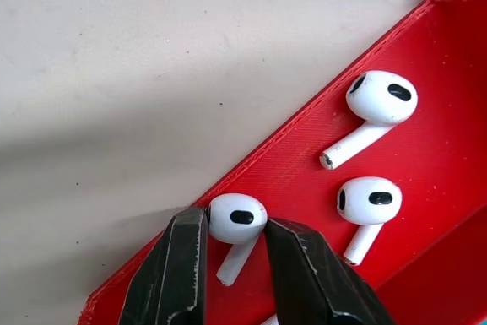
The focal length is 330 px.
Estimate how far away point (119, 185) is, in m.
0.099
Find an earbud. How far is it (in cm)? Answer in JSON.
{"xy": [382, 97], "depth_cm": 8.7}
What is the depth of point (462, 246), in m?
0.108
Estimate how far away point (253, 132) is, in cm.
9.9
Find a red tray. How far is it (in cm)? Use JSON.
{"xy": [422, 266], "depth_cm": 11.4}
